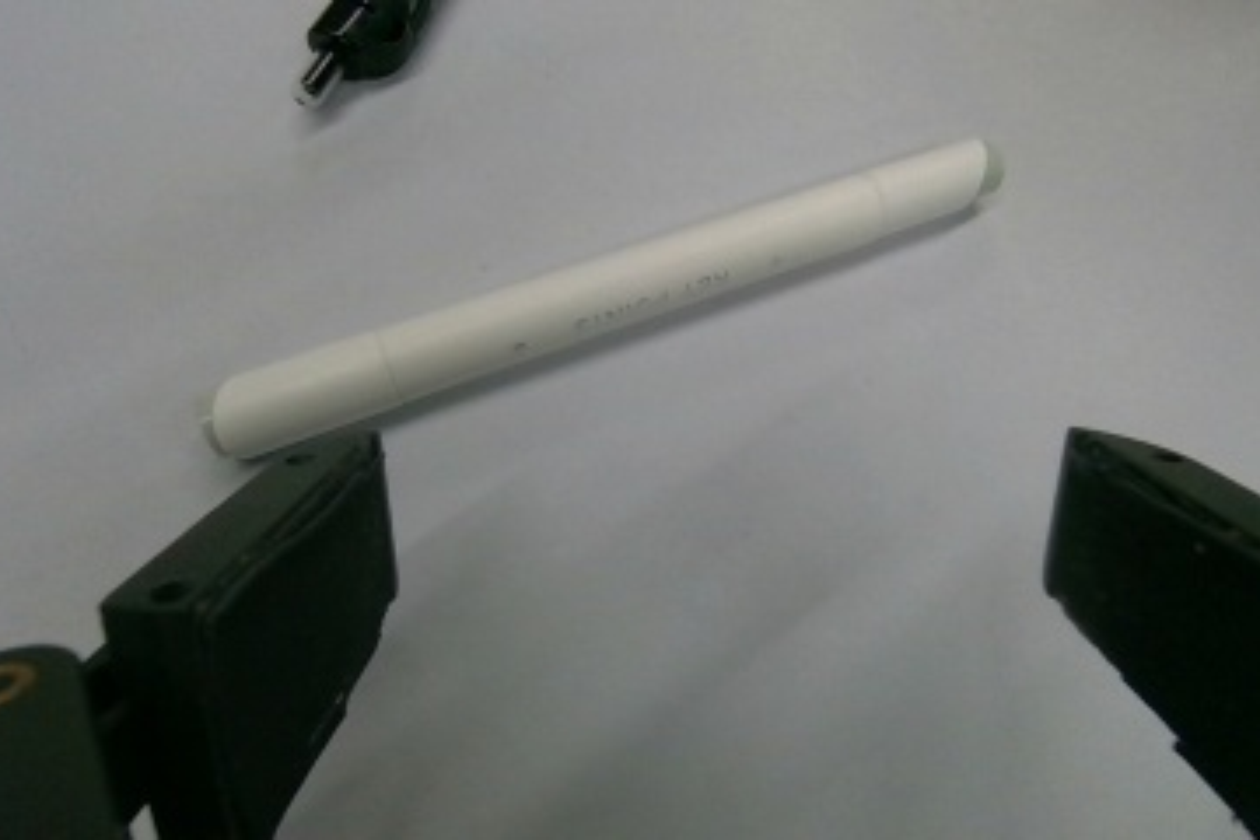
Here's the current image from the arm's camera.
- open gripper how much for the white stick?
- Roughly 1.2 cm
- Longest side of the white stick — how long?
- Roughly 15.1 cm
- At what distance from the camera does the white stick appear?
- Roughly 12.1 cm
